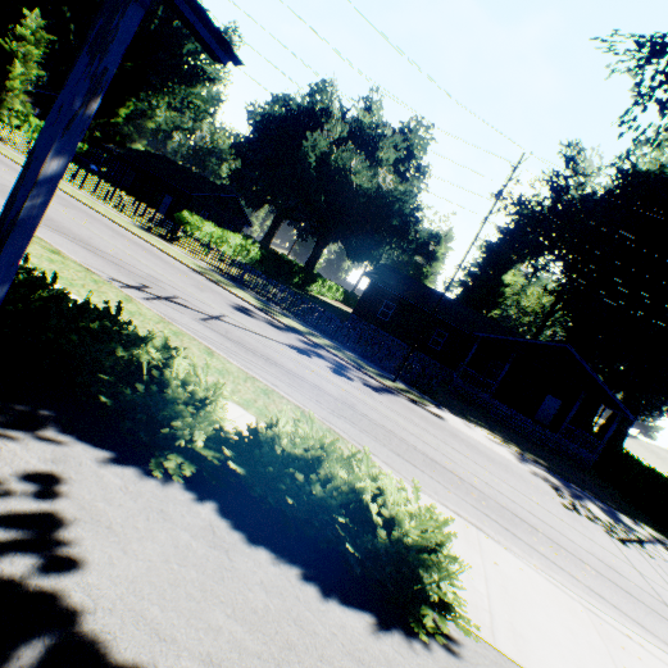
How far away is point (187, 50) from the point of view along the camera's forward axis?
56.5m

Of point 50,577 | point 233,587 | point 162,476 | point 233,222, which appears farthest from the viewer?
point 233,222

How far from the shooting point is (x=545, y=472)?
18273mm

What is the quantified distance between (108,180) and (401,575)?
4697 cm

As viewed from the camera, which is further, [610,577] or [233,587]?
[610,577]

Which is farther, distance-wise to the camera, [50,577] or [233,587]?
[233,587]

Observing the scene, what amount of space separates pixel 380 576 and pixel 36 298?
645 centimetres

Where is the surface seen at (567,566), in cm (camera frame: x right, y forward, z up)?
(519, 918, -512)

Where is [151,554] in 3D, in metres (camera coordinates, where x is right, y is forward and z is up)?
(-1.71, 4.06, -2.07)

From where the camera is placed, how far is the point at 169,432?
5298 millimetres

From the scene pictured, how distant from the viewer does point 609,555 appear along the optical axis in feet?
38.2

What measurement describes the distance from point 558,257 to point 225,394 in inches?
2289

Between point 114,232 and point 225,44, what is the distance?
1818 centimetres

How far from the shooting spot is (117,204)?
85.8 ft

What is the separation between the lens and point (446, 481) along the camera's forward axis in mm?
10358

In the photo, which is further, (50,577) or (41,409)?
(41,409)

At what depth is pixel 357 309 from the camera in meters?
35.9

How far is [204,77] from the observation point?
188ft

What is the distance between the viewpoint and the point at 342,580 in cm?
508

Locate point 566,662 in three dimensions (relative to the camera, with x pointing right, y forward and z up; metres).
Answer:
(3.22, 5.78, -4.51)

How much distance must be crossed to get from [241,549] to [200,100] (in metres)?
71.5

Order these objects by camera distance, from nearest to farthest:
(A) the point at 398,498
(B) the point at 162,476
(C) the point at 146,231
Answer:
(B) the point at 162,476 < (A) the point at 398,498 < (C) the point at 146,231

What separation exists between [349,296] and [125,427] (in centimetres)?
6109
